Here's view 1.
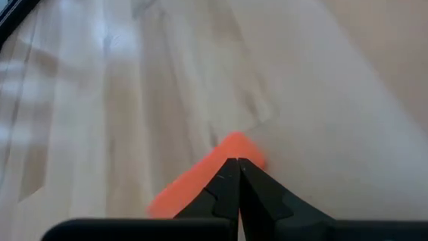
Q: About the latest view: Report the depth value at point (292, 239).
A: Roughly 0.048 meters.
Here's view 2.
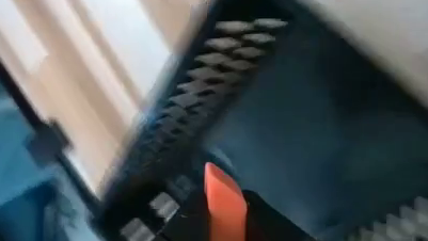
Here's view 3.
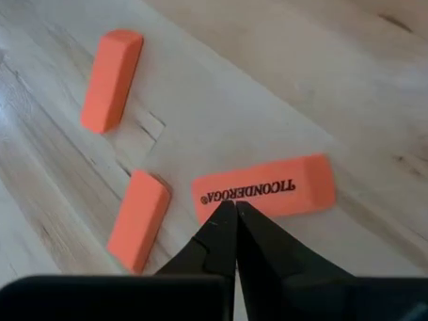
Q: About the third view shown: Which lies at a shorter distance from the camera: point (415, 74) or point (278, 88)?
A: Point (415, 74).
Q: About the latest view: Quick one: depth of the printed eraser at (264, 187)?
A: Roughly 0.125 meters.
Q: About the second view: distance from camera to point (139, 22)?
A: Roughly 0.182 meters.
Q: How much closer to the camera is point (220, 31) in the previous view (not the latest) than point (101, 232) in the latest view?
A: 0.067 meters.
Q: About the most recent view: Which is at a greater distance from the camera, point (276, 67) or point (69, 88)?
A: Point (69, 88).
